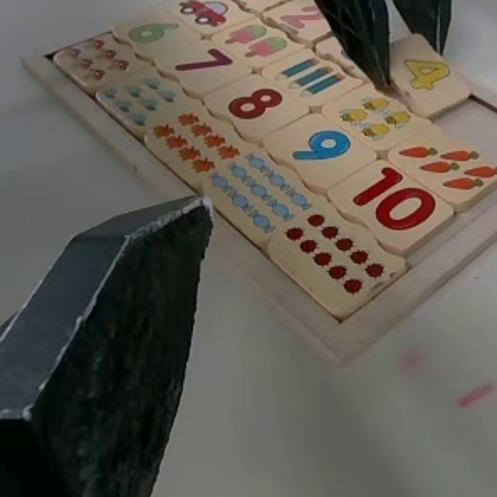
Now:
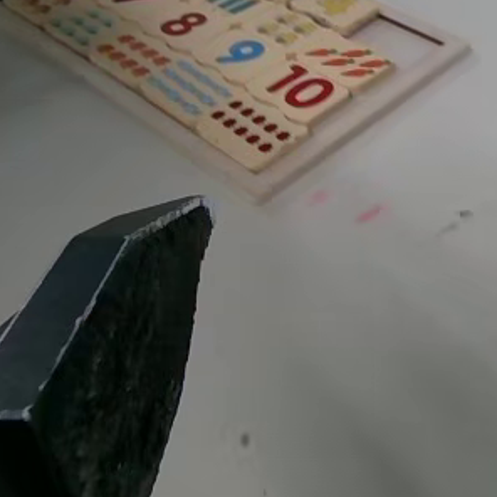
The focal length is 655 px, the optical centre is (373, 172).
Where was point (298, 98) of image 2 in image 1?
[392, 215]
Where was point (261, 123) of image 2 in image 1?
[347, 249]
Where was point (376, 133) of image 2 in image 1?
[488, 269]
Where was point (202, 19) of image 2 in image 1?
[277, 98]
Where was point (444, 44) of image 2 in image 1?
out of view
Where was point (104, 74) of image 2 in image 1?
[160, 166]
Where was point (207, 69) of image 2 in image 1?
[282, 168]
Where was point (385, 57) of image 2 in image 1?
[495, 164]
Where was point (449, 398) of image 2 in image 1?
out of view
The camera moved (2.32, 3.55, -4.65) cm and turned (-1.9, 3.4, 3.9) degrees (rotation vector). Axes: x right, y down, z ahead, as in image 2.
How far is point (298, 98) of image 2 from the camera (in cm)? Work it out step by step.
Match in image 1: (392, 215)
Lens distortion: small
Corrected for the turn = (392, 215) rotated by (1.9, -3.4, -3.9) degrees = (355, 193)
Disparity in y = 193 - 98 = 95 px
Pixels from centre = 193 - 172 = 21 px
Depth = (focal length · move down - pixels from centre · move ahead) / disparity = (655 · 3.55 - 21 · (-4.65)) / 95 = (2325.25 - (-97.65)) / 95 = 2422.9 / 95 = 25.5 cm
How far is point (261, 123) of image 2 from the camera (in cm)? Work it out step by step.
Match in image 1: (347, 249)
Lens distortion: small
Corrected for the turn = (347, 249) rotated by (1.9, -3.4, -3.9) degrees = (313, 230)
Disparity in y = 230 - 123 = 107 px
Pixels from centre = 230 - 172 = 58 px
Depth = (focal length · move down - pixels from centre · move ahead) / disparity = (655 · 3.55 - 58 · (-4.65)) / 107 = (2325.25 - (-269.7)) / 107 = 2594.95 / 107 = 24.3 cm
